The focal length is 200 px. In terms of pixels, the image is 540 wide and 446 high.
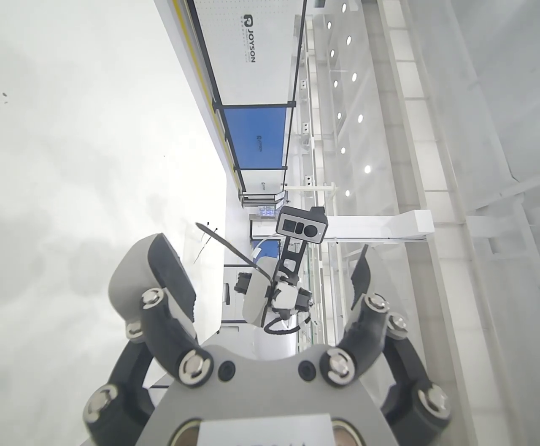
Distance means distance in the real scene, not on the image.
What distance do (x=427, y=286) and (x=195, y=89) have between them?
13.173 ft

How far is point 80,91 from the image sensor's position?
180 millimetres

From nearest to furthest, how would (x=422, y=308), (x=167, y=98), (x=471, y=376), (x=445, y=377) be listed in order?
1. (x=167, y=98)
2. (x=471, y=376)
3. (x=445, y=377)
4. (x=422, y=308)

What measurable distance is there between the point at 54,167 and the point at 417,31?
524.2cm

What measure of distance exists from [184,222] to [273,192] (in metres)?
4.216

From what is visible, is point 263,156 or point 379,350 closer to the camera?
point 379,350

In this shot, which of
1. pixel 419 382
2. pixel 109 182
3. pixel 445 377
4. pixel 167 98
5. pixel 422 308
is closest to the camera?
pixel 419 382

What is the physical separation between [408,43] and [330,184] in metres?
2.851

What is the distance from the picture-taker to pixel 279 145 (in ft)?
9.708

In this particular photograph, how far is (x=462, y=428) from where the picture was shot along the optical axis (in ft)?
6.929

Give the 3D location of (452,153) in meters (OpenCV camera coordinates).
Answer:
(2.721, -1.206, 2.744)

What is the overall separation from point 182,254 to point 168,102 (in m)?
0.286

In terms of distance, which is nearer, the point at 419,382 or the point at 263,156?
the point at 419,382

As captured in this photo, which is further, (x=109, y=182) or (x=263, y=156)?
(x=263, y=156)

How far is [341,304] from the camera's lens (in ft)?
14.604

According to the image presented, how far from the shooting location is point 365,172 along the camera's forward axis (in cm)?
400.0

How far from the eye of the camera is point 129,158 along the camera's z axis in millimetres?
250

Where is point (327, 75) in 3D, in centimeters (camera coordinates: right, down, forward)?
(161.4, -424.4, 501.6)

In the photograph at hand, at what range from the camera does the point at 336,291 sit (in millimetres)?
4645

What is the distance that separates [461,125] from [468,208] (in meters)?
1.171

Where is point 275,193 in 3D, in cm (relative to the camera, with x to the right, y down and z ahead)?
(21.7, -98.3, 451.6)

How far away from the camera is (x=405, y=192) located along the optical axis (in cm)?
335.8

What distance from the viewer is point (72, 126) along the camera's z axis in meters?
0.175
